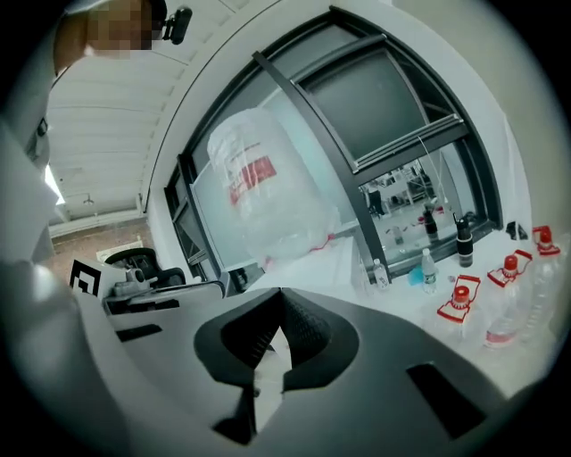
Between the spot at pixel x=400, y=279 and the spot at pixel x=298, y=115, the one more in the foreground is the spot at pixel x=400, y=279.
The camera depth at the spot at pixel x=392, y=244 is 32in.
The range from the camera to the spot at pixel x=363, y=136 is 30in.
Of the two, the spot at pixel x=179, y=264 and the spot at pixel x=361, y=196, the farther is the spot at pixel x=179, y=264.
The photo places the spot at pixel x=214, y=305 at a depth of 3in.
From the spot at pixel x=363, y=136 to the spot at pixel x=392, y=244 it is 31in.
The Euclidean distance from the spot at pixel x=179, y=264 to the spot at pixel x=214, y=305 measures 103in.
